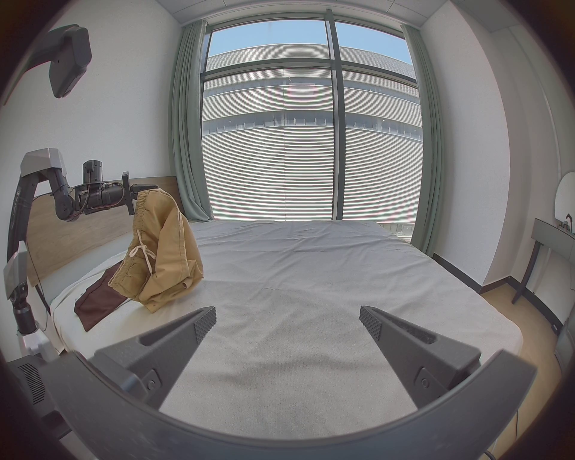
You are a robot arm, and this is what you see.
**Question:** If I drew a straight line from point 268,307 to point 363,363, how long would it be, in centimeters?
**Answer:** 30.0 cm

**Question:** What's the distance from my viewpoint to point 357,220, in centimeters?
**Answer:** 141.1 cm

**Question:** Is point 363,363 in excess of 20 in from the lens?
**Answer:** no

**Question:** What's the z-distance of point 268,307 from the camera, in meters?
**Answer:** 0.443 m

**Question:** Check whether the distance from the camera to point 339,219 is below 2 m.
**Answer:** yes

